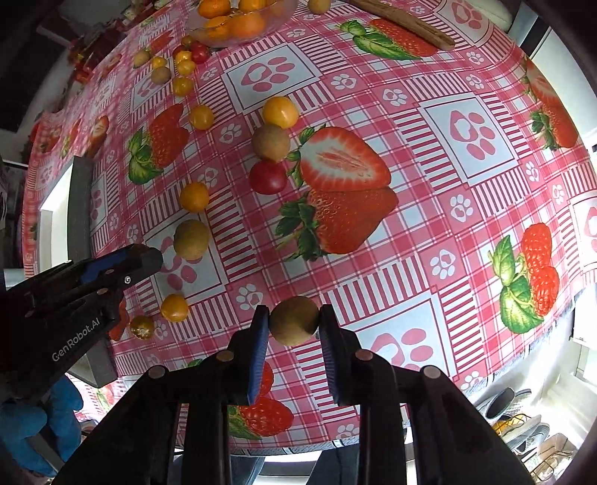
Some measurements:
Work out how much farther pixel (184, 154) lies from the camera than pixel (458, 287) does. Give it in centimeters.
Roughly 4.7 cm.
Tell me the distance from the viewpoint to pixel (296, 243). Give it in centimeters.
Roughly 14.6 cm.
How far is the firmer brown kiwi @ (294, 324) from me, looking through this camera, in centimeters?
Roughly 10.9 cm.
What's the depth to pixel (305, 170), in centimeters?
Roughly 14.5 cm.
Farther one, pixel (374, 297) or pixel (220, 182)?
Pixel (220, 182).
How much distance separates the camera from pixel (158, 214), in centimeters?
Roughly 17.3 cm.
